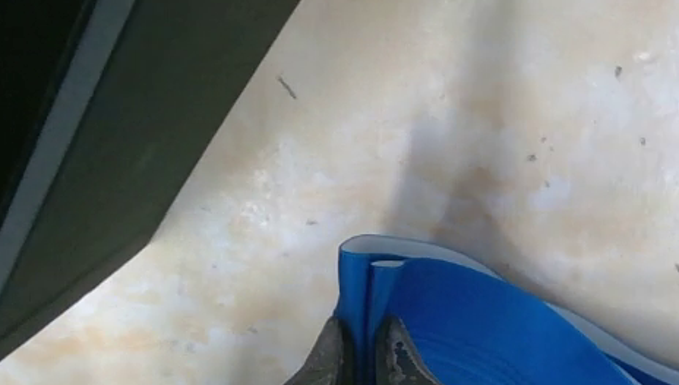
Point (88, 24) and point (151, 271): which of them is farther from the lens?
Point (151, 271).
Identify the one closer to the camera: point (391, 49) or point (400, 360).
Point (400, 360).
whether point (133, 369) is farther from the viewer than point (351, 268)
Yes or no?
Yes.
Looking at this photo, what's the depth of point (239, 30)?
Approximately 13.8cm.
